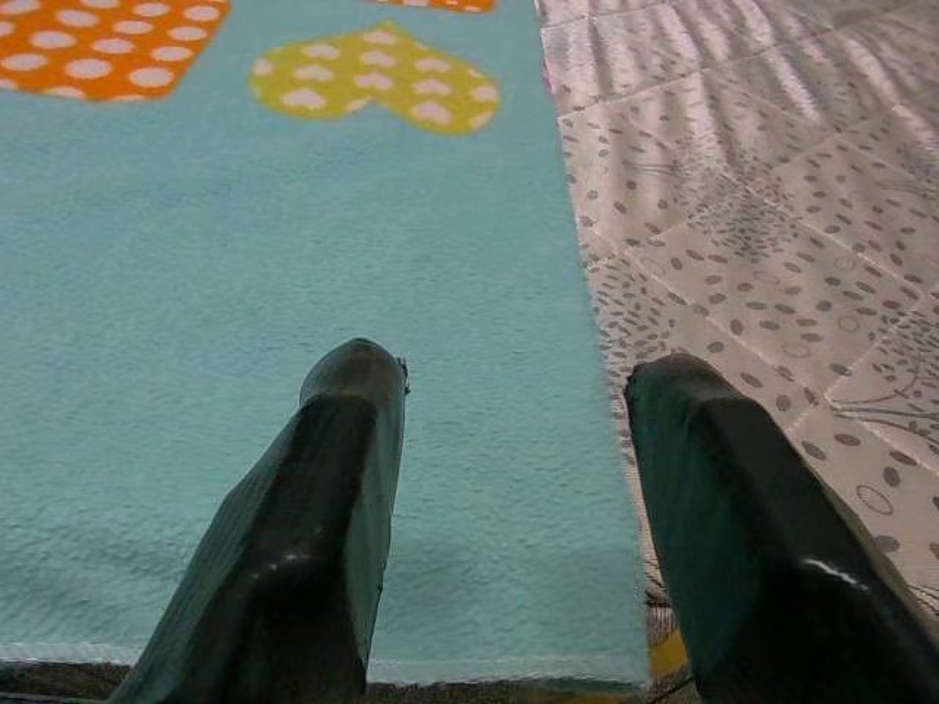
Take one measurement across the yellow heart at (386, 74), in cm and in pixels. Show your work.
Real size ≈ 12.9 cm
Endpoints: (257, 60), (495, 87)
Size in the image = sqrt((495 - 257)^2 + (87 - 60)^2) = 240 px
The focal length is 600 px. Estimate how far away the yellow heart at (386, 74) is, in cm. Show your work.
Distance = focal length * real size / size in the image = 600 * 12.9 / 240 = 32.2 cm
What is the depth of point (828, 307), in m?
0.257
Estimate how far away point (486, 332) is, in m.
0.211
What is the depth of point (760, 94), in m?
0.393
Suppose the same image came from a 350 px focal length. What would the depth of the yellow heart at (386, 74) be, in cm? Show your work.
Distance = focal length * real size / size in the image = 350 * 12.9 / 240 = 18.8 cm
